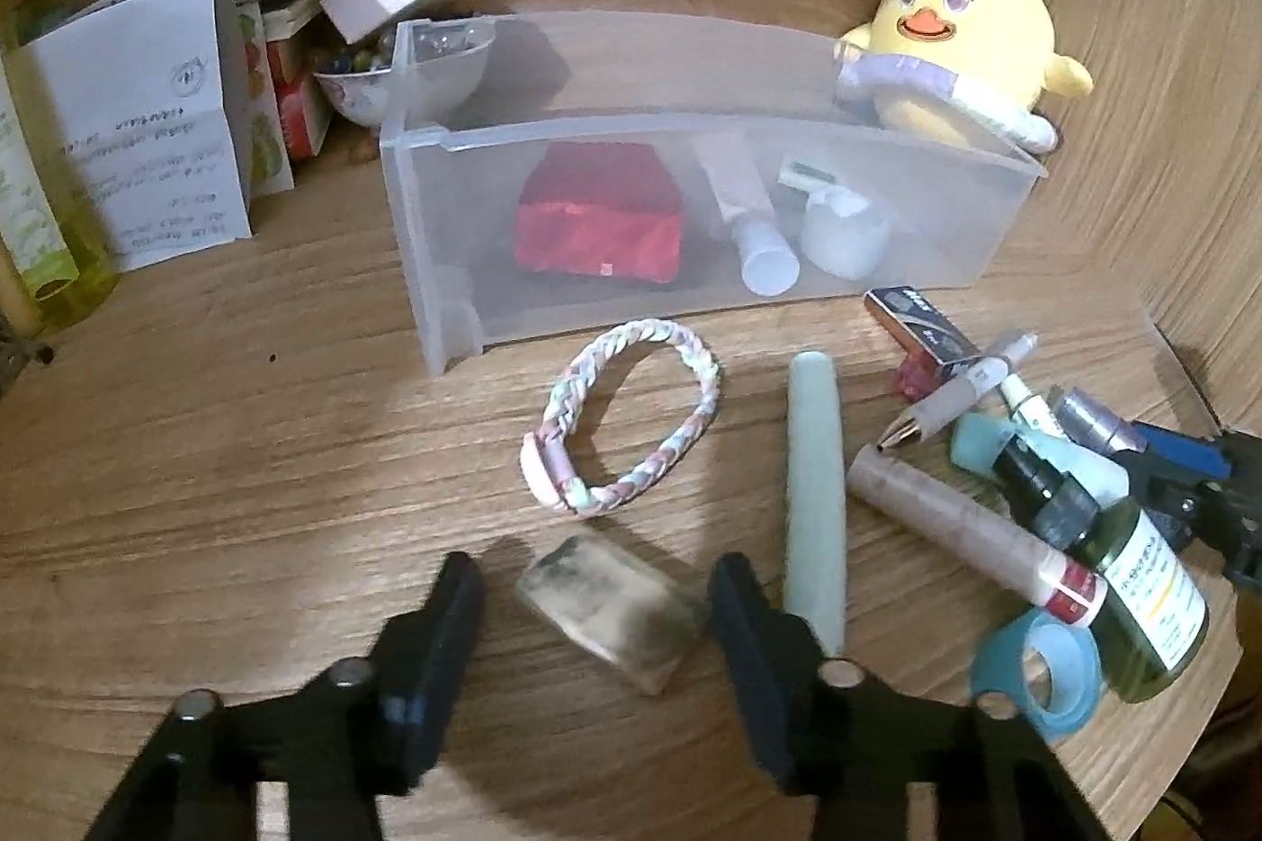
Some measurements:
**Does nudging the red pouch @ (598, 225) on its right side, as the camera sees it, move it farther or closer, relative to the pale green stick @ (814, 495)?**
Farther.

**Would the blue tape roll @ (1039, 670) need a longer hook than the yellow chick plush @ (958, 61) to pull it in to the camera?**
No.

**If this photo were rotated 90 degrees counterclockwise, would the red pouch @ (598, 225) be above or below the yellow chick plush @ (958, 61)?**
Below.

**Which side of the pale green stick @ (814, 495) would I tap, right or left as seen in the image, to move it farther from the blue tape roll @ (1039, 670)?**
Right.

**Suppose the image is a map with north at the bottom. Is the blue tape roll @ (1039, 670) north of the yellow chick plush @ (958, 61)?**
Yes.

